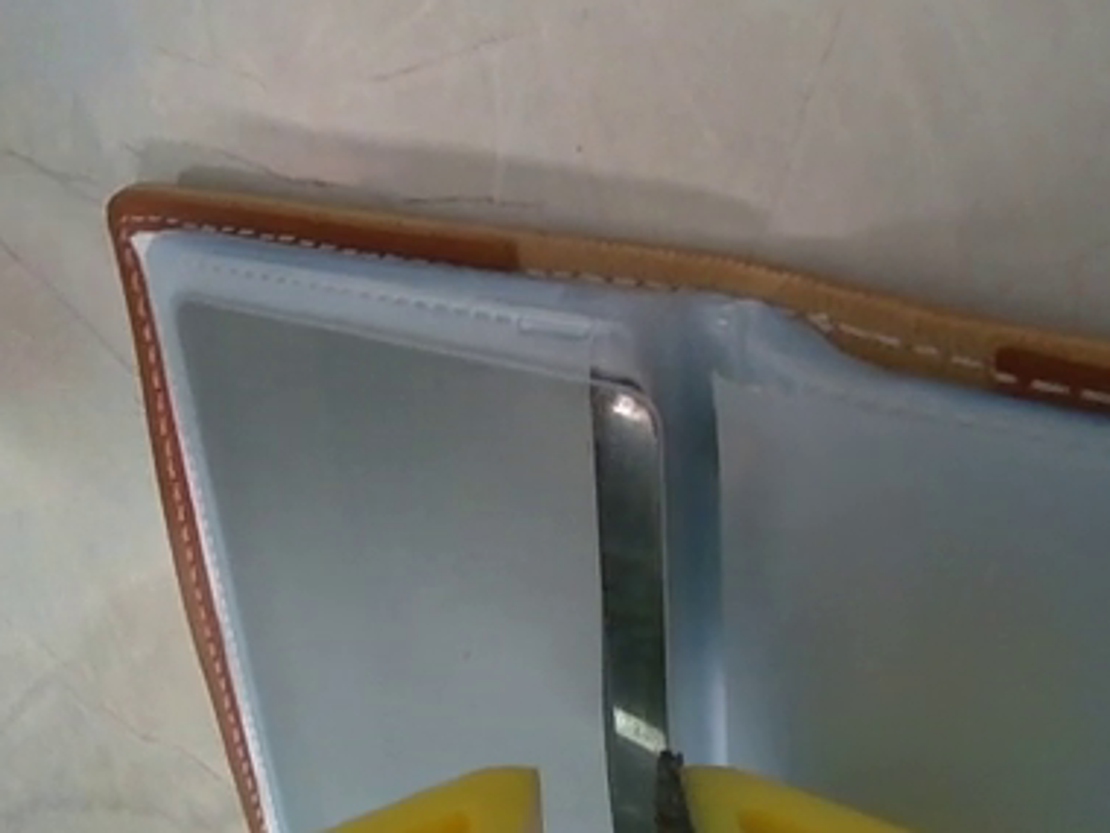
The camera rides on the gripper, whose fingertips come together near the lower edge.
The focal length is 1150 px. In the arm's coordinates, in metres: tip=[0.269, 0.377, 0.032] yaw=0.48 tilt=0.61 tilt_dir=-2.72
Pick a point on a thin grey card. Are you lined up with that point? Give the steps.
Thin grey card: pixel (629, 565)
Where the gripper would land if lowered vertically: (655, 768)
Offset right in the image ≈ -0.002 m
Offset up in the image ≈ 0.019 m
Image right, in the arm's axes = (cos(yaw), sin(yaw)) = (cos(0.48), sin(0.48)) = (0.887, 0.462)
Image up, in the arm's axes = (-sin(yaw), cos(yaw)) = (-0.462, 0.887)
Move = offset right × image right + offset up × image up = -0.002 × (0.887, 0.462) + 0.019 × (-0.462, 0.887) = (-0.011, 0.016) m
Target = tip + move = (0.269, 0.377) + (-0.011, 0.016) = (0.258, 0.393) m
Length of the move = √((-0.011)² + 0.016²) = 0.019 m
Lined up (within 0.02 m)? 0.019 < 0.02, so yes
